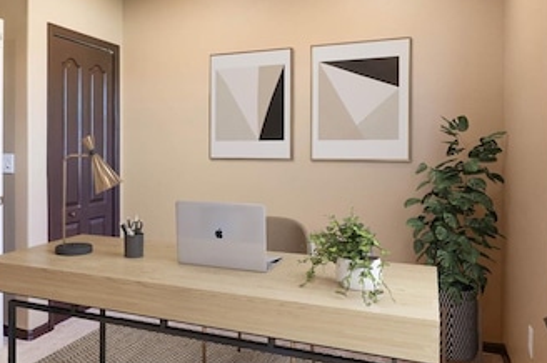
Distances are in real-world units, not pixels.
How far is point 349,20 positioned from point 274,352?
98.4 inches

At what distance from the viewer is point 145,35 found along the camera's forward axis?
405cm

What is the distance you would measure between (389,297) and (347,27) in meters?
2.36

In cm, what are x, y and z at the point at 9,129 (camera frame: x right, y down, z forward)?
(-182, -36, 316)

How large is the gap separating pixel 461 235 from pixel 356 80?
122cm

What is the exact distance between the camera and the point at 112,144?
160 inches

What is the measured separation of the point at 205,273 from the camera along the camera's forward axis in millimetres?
1963

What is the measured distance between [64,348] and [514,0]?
335cm

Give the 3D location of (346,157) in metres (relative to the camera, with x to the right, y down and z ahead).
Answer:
(0.49, -0.18, 3.61)

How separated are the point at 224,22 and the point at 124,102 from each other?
3.65 ft

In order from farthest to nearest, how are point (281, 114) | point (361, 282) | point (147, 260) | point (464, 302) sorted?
point (281, 114) > point (464, 302) > point (147, 260) > point (361, 282)

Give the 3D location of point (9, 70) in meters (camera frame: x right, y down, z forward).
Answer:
(-1.81, -0.76, 3.13)

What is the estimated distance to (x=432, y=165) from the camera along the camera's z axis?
3.49 m

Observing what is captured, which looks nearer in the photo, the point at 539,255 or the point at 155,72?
the point at 539,255

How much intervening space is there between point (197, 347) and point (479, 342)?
5.53 feet

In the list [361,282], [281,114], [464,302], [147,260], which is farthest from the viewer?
[281,114]

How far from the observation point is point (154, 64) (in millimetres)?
4043

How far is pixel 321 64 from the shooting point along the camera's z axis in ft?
11.9

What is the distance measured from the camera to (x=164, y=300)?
183 centimetres

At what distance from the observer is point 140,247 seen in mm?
2229

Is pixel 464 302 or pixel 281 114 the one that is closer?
pixel 464 302

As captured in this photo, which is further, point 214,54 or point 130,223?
point 214,54

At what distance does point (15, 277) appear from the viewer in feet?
6.73
